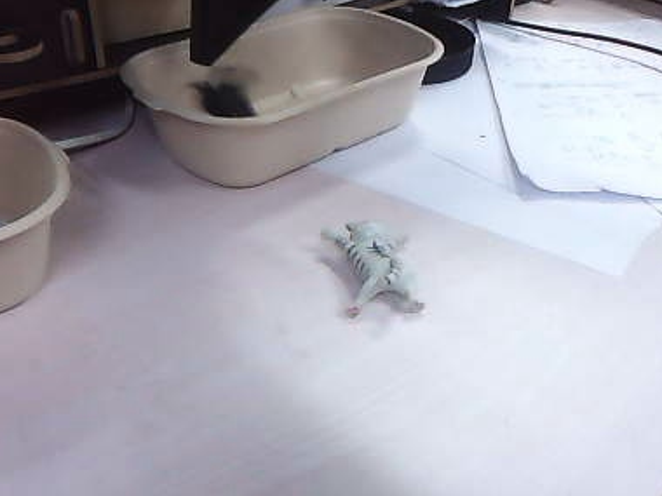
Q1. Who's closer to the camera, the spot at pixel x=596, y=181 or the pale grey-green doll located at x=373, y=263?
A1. Pretty sure it's the pale grey-green doll located at x=373, y=263.

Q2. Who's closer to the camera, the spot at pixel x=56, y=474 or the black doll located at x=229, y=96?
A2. Pretty sure it's the spot at pixel x=56, y=474.

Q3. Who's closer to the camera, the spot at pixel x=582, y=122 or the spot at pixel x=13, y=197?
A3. Pretty sure it's the spot at pixel x=13, y=197.

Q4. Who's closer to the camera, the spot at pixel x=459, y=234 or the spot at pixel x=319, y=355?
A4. Pretty sure it's the spot at pixel x=319, y=355.

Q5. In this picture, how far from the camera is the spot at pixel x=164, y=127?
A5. Roughly 0.424 m.

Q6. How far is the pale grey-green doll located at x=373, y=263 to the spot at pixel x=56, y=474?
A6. Straight line: 0.150 m.

